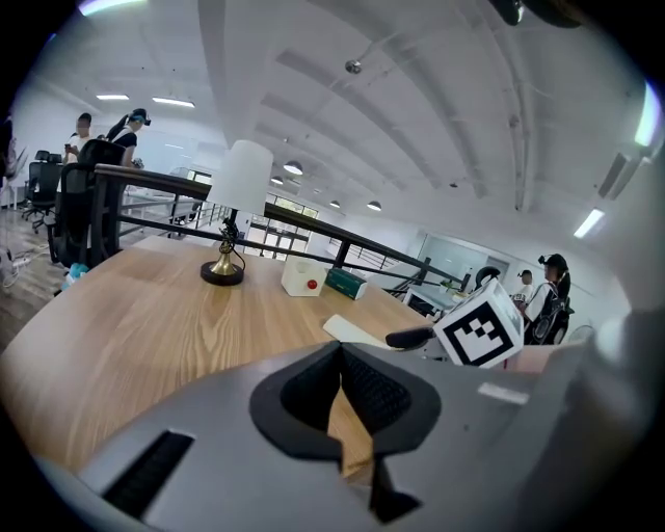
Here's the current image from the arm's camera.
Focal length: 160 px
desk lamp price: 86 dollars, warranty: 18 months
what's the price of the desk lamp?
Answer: the desk lamp costs 86 dollars.
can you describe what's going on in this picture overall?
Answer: it's a fisheye view over a gripper pointing at a wooden table with a lamp and a few small items on it. behind the table is a dark railing and a big bright room with white walls and ceiling lights. a few people are standing around in the background, and there are office chairs on the left.
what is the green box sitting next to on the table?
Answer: it's next to a small whitish box with a red dot on it.
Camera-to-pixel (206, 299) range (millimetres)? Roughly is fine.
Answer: 301 millimeters.
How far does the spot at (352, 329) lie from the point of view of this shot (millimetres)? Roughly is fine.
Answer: 367 millimeters.
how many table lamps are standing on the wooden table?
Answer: just one
